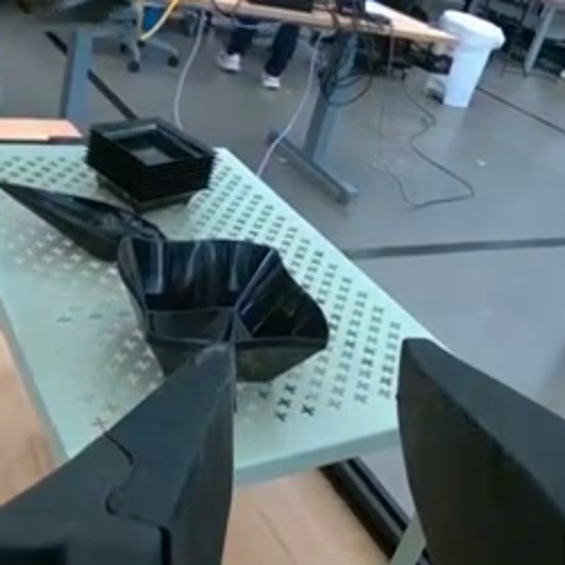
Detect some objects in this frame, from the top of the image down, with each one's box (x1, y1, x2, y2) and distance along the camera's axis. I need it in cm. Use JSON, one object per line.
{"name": "white trash bin", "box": [424, 11, 504, 109], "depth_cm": 467.6}
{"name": "black plastic bowl", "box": [116, 238, 329, 383], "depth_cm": 37.7}

